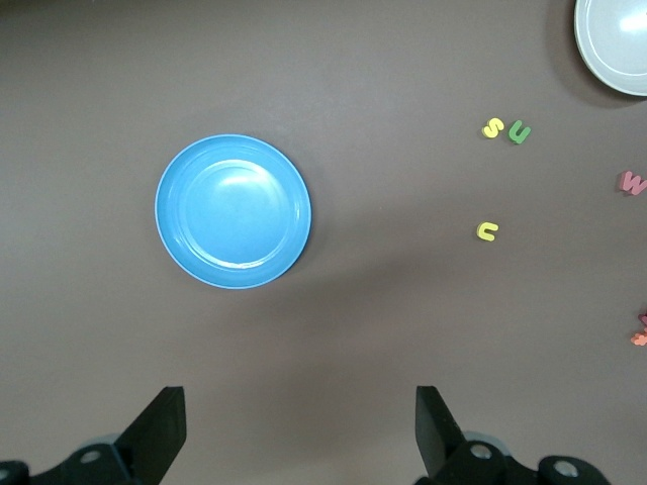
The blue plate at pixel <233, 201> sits 38.5cm from the gripper's fingertips.
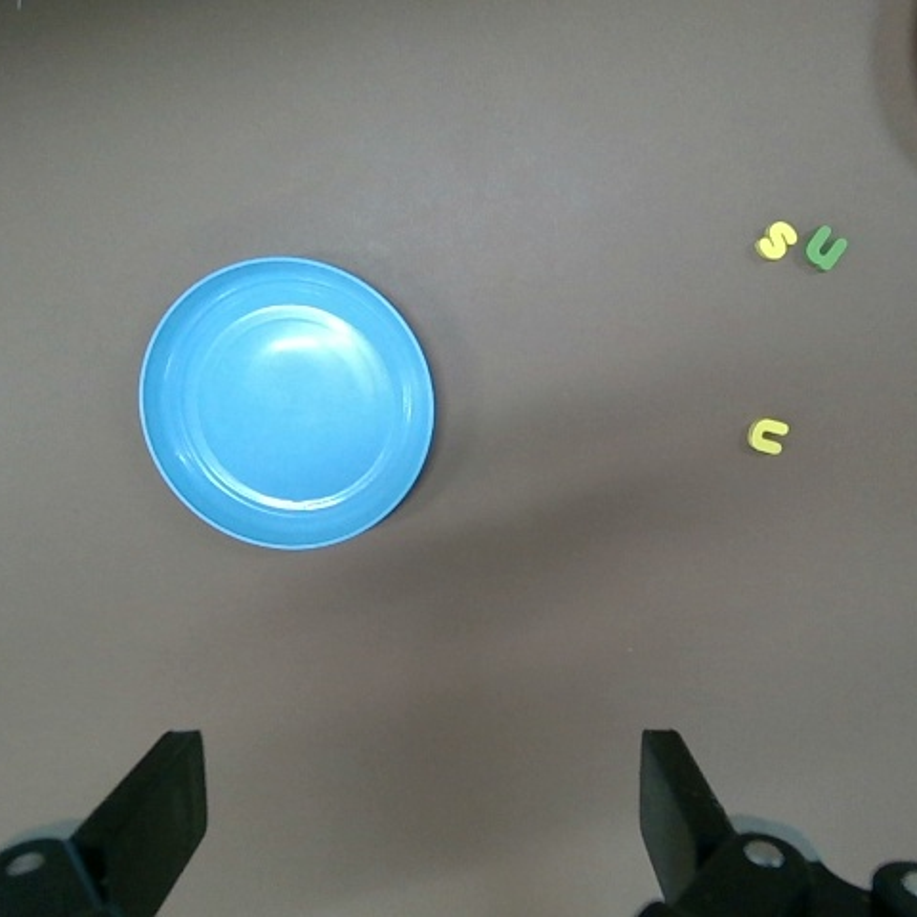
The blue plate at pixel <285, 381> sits 38.7cm from the gripper's fingertips.
